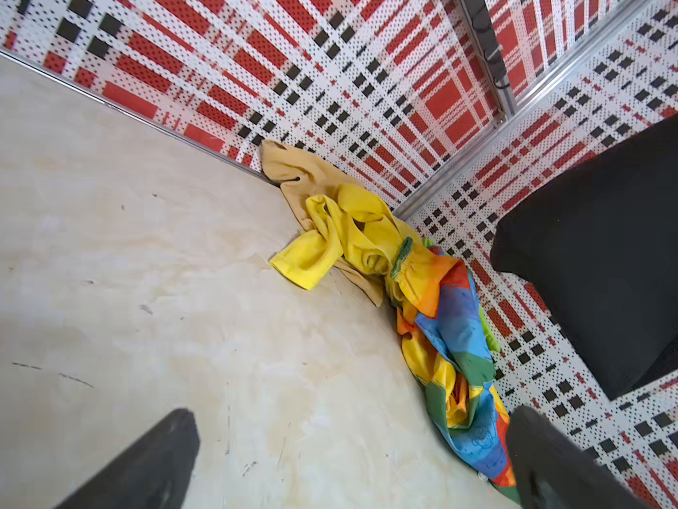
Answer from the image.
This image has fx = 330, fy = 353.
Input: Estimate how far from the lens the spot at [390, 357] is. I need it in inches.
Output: The depth is 21.8 in.
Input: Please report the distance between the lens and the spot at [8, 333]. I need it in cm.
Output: 21.6 cm, roughly.
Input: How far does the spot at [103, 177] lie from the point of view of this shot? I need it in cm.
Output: The camera is 34.4 cm from the spot at [103, 177].
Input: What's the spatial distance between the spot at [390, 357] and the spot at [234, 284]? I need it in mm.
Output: Roughly 296 mm in a straight line.
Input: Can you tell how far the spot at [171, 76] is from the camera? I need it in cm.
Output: Depth: 47.9 cm.
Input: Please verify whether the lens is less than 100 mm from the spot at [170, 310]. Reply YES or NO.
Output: NO
